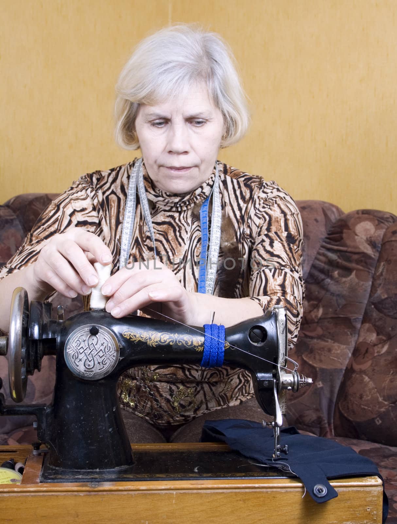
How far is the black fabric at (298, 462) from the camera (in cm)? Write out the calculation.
Opposite edges: (202, 431), (380, 478)
Real size ≈ 29.7 cm
Size in the image = √((380 - 202)² + (478 - 431)²) = 184 px
Focal length ≈ 580 px
Distance from the camera = focal length × real size / size in the image = 580 × 29.7 / 184 = 93.6 cm
